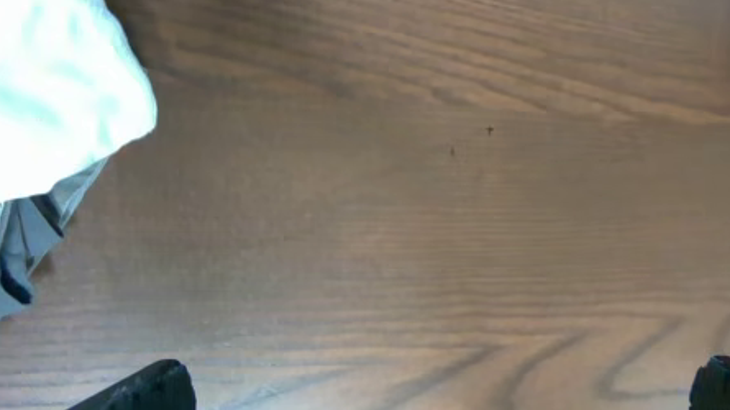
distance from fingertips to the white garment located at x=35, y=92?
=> 0.213m
